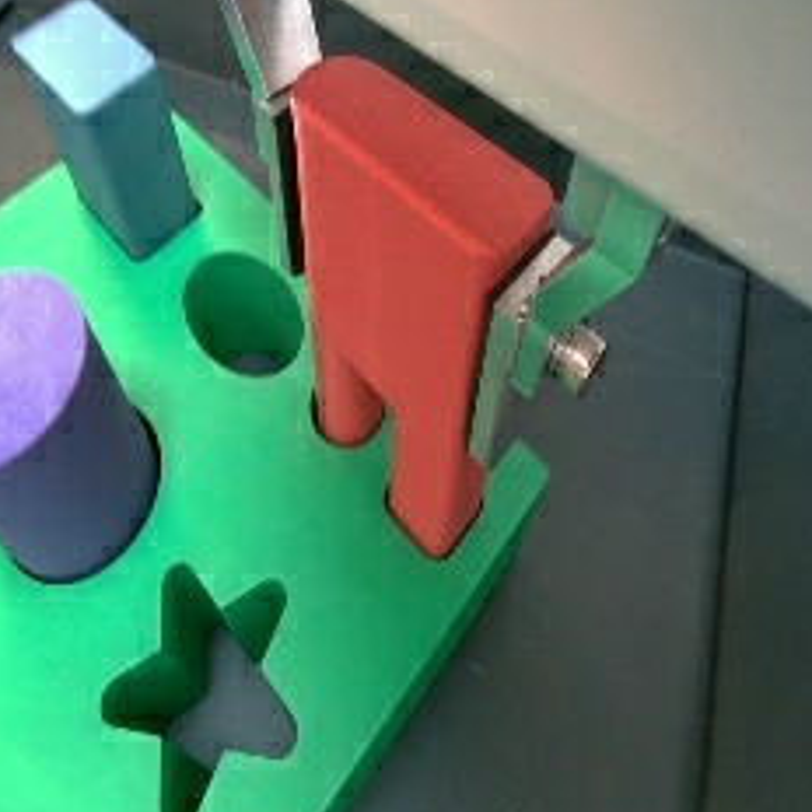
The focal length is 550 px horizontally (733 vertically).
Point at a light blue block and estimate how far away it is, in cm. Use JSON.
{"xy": [99, 89], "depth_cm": 18.7}
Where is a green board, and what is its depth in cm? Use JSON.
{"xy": [57, 705], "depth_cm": 15.6}
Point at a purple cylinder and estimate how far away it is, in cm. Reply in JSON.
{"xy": [36, 442], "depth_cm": 13.3}
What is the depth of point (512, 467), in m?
0.189
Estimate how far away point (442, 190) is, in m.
0.108
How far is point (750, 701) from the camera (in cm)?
18.9
